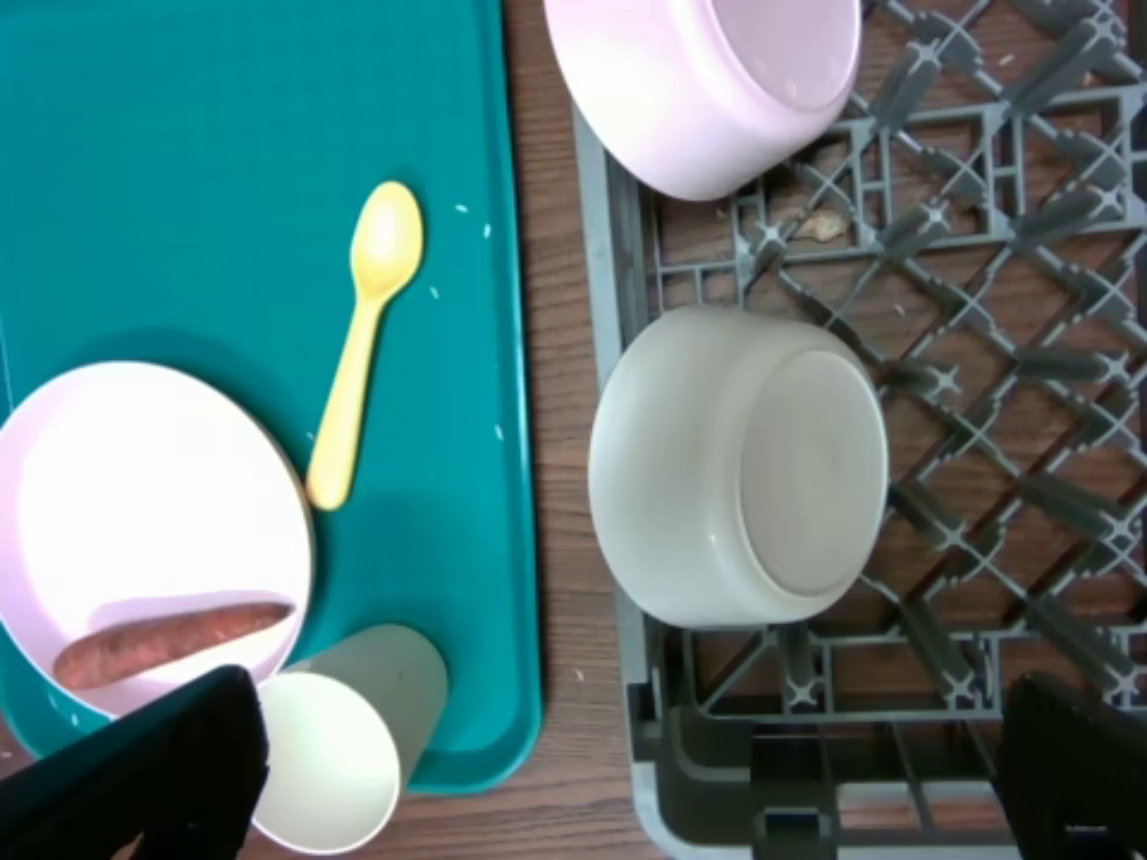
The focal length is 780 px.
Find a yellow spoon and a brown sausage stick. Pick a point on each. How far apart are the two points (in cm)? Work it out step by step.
Yellow spoon: pixel (388, 235), depth ≈ 35.5 cm
Brown sausage stick: pixel (135, 646), depth ≈ 38.5 cm
Difference across the image ≈ 24.0 cm
Depth difference = 38.5 - 35.5 = 3.0 cm
Total distance = √(difference across the image² + depth difference²) = √(24.0² + 3.0²) = 24.2 cm
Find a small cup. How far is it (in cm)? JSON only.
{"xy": [739, 455], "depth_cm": 22.6}
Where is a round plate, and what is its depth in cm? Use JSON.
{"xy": [144, 524], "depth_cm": 40.1}
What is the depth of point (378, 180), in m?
0.365
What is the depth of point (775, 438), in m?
0.236
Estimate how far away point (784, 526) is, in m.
0.240
